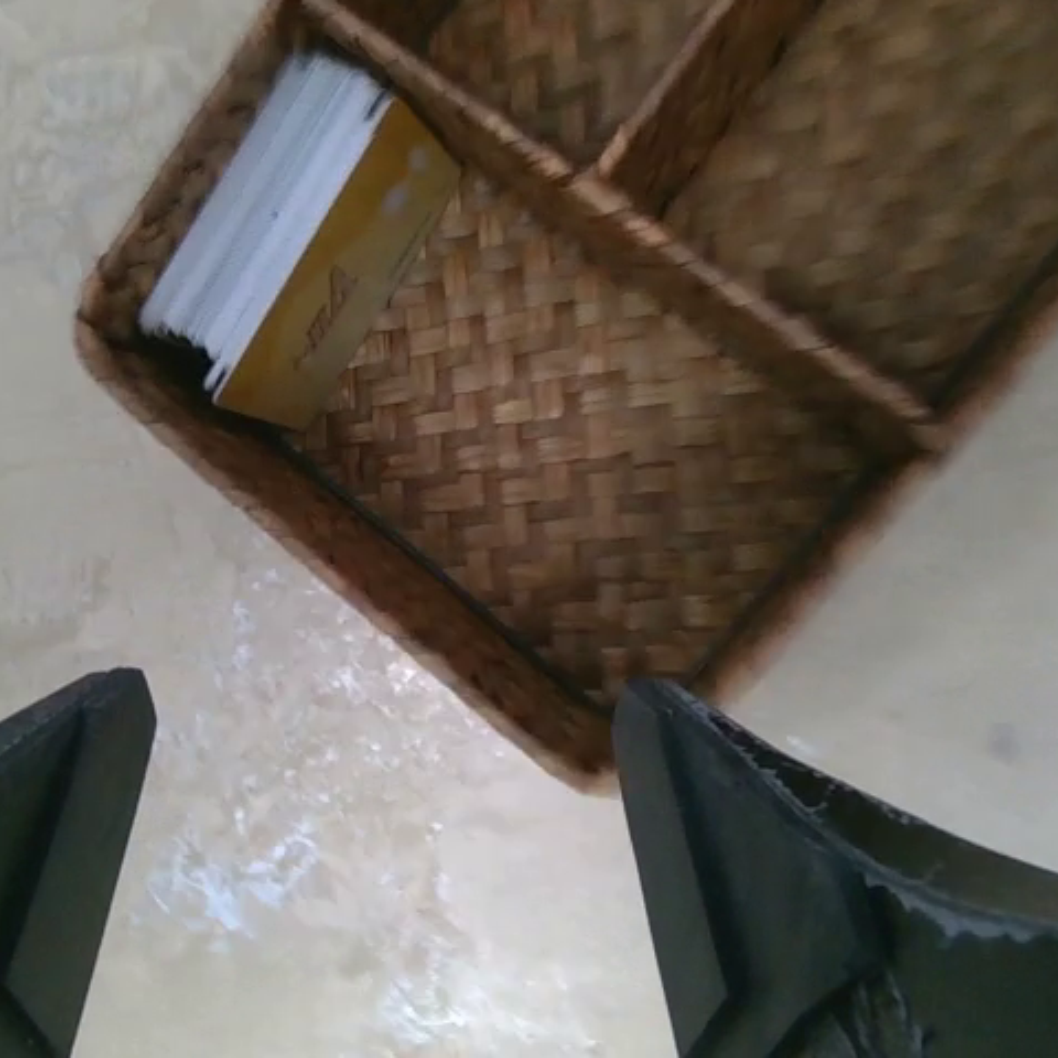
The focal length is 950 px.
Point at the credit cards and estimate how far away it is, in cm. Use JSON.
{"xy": [303, 217], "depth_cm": 25.5}
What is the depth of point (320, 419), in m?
0.314
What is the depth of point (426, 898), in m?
0.310
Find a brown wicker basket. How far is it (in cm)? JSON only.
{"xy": [541, 474], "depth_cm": 29.5}
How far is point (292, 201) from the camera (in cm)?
25.5
